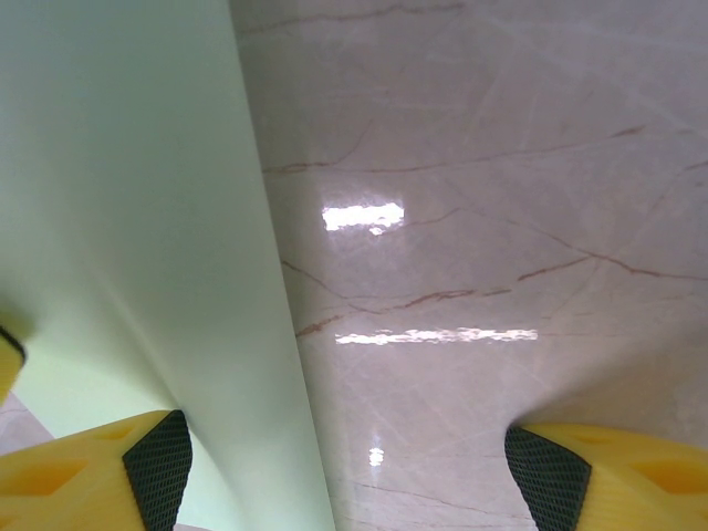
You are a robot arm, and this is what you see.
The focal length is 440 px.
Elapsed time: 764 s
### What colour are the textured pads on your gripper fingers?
The textured pads are black or dark grey.

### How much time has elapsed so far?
764 seconds have elapsed.

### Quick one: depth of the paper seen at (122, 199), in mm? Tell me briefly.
The camera is 64 mm from the paper seen at (122, 199).

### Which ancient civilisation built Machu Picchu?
Machu Picchu was built by the Inca.

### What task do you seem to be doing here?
Possibly handling a pale sheet

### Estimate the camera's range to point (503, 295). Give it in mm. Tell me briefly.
65 mm, roughly.

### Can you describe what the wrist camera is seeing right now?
The view shows a glossy, marble-like surface with brownish veins and a few bright light reflections. A pale, smooth sheet-like item covers the left side, and yellow gripper fingers with dark textured pads reach in from the lower corners. Another bit of yellow and black shows at the left edge.

